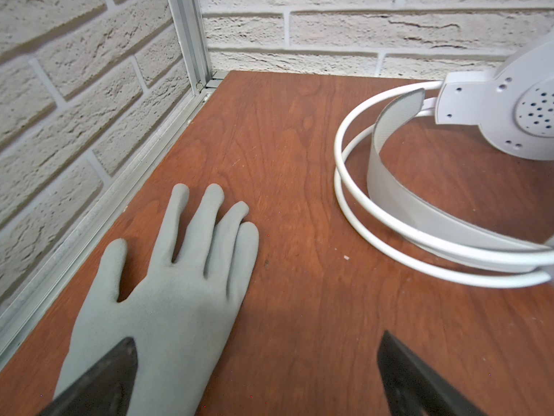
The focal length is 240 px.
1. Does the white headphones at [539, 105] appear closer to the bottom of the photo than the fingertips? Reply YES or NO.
NO.
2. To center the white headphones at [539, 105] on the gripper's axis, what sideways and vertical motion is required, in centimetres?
The gripper should go 22.3 centimetres to the right and 6.7 centimetres up.
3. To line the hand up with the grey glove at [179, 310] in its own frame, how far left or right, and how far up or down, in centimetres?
To line the gripper up with the grey glove at [179, 310] in its own frame, it should move 4.8 centimetres to the left and 3.3 centimetres down.
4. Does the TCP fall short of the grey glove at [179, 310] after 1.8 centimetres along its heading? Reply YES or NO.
YES
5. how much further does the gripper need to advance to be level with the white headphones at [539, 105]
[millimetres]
140 millimetres forward.
